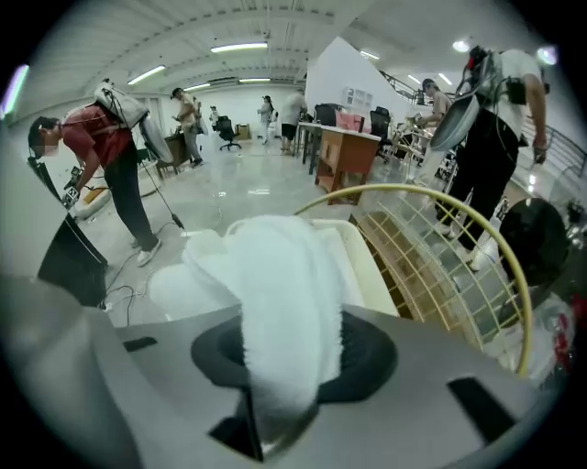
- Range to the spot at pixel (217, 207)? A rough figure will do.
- The depth is 1.4 m.
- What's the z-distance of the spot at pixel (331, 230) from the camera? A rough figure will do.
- That's 0.3 m.
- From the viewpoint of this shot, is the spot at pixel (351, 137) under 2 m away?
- yes
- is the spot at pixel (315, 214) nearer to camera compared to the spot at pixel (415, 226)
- no
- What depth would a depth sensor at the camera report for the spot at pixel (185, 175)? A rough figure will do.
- About 2.2 m from the camera.
